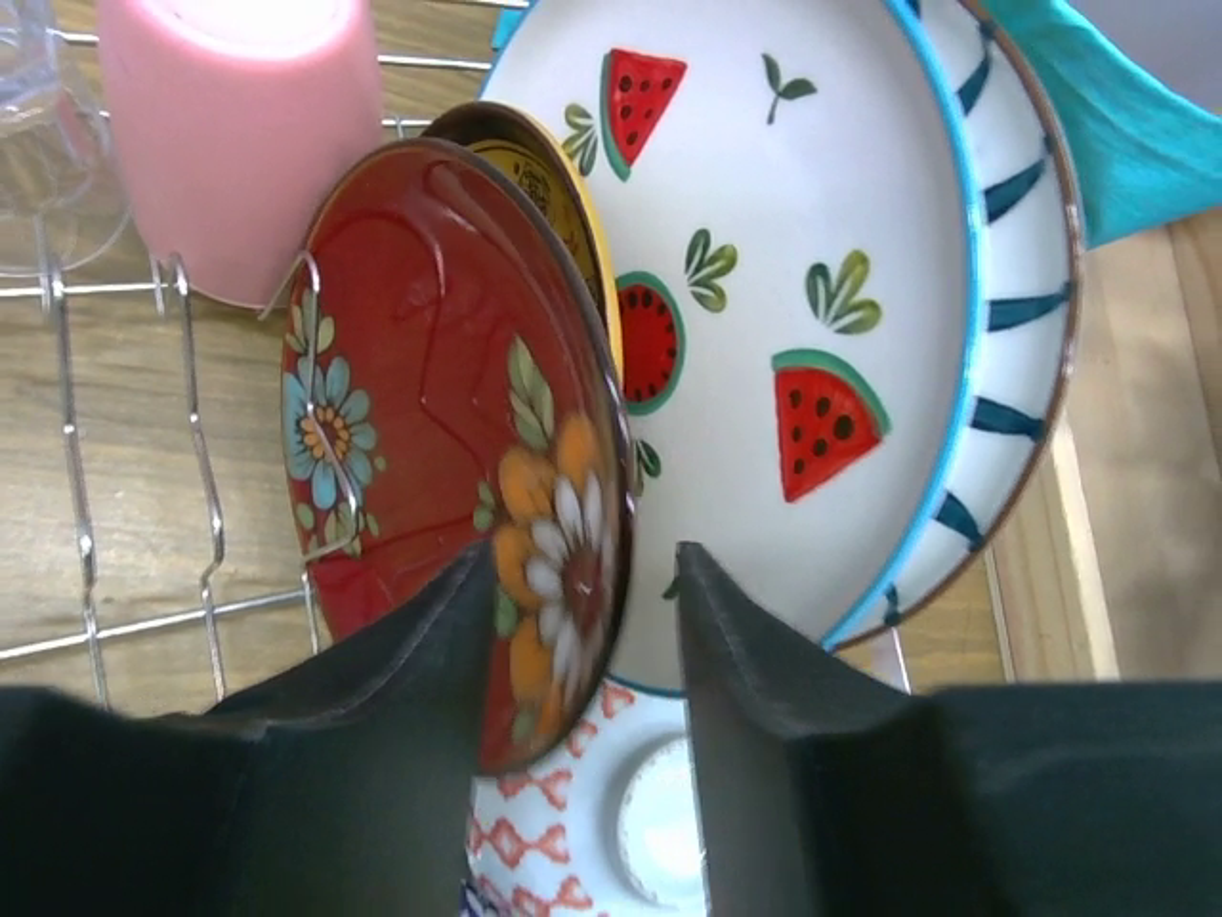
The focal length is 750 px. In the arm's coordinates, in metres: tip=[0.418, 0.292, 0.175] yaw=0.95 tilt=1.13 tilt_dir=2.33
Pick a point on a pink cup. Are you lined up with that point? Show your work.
Pink cup: pixel (243, 104)
Going straight down, the gripper lands at: (585, 561)
Offset right in the image ≈ -0.075 m
Offset up in the image ≈ 0.108 m
Image right, in the arm's axes = (cos(yaw), sin(yaw)) = (cos(0.95), sin(0.95)) = (0.582, 0.813)
Image up, in the arm's axes = (-sin(yaw), cos(yaw)) = (-0.813, 0.582)
Move = offset right × image right + offset up × image up = -0.075 × (0.582, 0.813) + 0.108 × (-0.813, 0.582) = (-0.131, 0.002) m
Target = tip + move = (0.418, 0.292) + (-0.131, 0.002) = (0.287, 0.294) m
Distance to move = √((-0.131)² + 0.002²) = 0.131 m
Lined up (within 0.02 m)? 0.131 ≥ 0.02, so no
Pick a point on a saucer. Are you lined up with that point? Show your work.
Saucer: pixel (468, 411)
Going straight down, the gripper lands at: (585, 561)
Offset right in the image ≈ -0.019 m
Offset up in the image ≈ 0.038 m
Image right, in the arm's axes = (cos(yaw), sin(yaw)) = (cos(0.95), sin(0.95)) = (0.582, 0.813)
Image up, in the arm's axes = (-sin(yaw), cos(yaw)) = (-0.813, 0.582)
Move = offset right × image right + offset up × image up = -0.019 × (0.582, 0.813) + 0.038 × (-0.813, 0.582) = (-0.042, 0.007) m
Target = tip + move = (0.418, 0.292) + (-0.042, 0.007) = (0.376, 0.299) m
Distance to move = √((-0.042)² + 0.007²) = 0.043 m
Lined up (within 0.02 m)? 0.043 ≥ 0.02, so no
